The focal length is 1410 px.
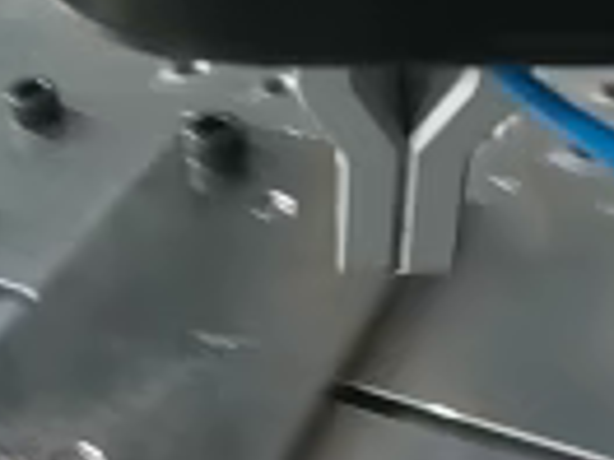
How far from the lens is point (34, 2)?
0.30m

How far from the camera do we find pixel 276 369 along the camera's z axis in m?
0.20

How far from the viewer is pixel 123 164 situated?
25.1 cm

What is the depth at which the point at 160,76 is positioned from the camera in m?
0.27

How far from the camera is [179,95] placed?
0.27 meters

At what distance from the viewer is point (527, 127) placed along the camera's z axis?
25.4cm

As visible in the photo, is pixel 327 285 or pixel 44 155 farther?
pixel 44 155

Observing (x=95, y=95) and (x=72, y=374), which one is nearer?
(x=72, y=374)

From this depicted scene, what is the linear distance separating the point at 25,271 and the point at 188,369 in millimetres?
41

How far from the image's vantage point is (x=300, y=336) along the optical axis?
20.8cm

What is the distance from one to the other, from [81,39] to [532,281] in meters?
0.11

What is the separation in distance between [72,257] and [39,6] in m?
0.09

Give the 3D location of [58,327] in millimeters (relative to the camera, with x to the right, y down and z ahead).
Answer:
(-37, 15, 211)

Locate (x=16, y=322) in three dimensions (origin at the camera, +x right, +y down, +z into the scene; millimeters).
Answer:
(-44, 14, 213)

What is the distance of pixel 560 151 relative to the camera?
247mm

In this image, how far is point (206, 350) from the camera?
0.21 m

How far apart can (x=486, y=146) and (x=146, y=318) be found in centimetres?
7.3

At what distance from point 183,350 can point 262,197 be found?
3.8cm

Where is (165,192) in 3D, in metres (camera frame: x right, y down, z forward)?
(-0.024, -0.006, 0.236)

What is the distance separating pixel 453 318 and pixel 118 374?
5.1 centimetres
